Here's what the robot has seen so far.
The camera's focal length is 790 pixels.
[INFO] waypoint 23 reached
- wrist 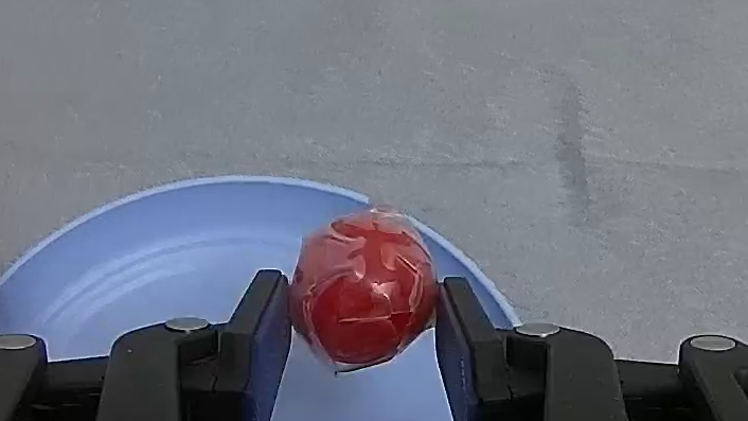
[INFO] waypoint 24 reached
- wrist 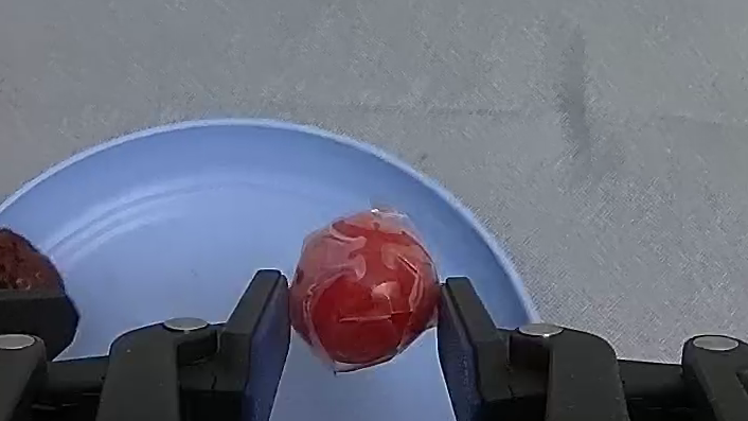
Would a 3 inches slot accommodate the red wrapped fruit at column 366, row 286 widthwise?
yes

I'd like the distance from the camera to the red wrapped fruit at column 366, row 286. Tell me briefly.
Looks like 5.2 inches.

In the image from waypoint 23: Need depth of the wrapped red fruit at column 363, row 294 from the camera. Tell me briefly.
Estimated at 5.1 inches.

